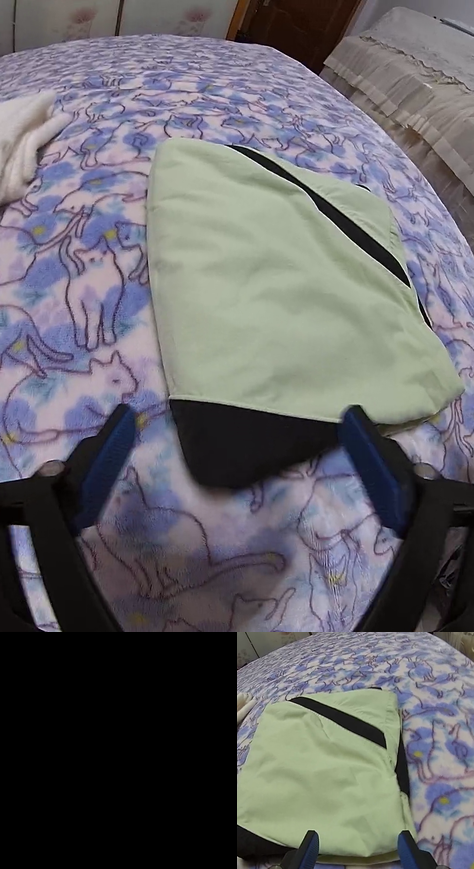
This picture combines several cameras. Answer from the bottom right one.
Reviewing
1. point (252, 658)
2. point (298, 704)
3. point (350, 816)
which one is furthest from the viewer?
point (252, 658)

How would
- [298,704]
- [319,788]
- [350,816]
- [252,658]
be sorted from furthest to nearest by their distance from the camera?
[252,658] > [298,704] > [319,788] > [350,816]

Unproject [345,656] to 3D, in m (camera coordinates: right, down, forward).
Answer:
(-0.035, -0.344, 0.608)

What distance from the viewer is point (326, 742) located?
0.28m

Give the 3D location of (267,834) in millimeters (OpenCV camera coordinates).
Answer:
(-112, 100, 195)

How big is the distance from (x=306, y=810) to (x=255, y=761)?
0.13 m

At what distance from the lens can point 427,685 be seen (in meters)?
0.37

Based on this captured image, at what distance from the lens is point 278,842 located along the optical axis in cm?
18.8

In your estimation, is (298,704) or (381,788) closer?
(381,788)

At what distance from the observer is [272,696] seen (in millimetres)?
541

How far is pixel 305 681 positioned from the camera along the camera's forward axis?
535 mm

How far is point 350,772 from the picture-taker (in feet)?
0.77

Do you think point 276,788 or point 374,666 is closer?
point 276,788

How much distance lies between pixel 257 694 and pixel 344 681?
0.38 metres

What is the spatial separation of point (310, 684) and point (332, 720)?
261 mm

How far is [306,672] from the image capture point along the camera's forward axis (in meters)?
0.60

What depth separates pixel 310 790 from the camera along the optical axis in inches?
8.71

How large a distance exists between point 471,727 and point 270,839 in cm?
34.9

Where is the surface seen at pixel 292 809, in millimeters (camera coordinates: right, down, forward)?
(-80, 71, 212)

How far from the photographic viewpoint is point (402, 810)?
0.594 ft

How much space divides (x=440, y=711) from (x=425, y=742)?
3.30 inches

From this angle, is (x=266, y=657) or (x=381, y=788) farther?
(x=266, y=657)

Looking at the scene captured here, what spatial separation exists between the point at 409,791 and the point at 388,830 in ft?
0.21
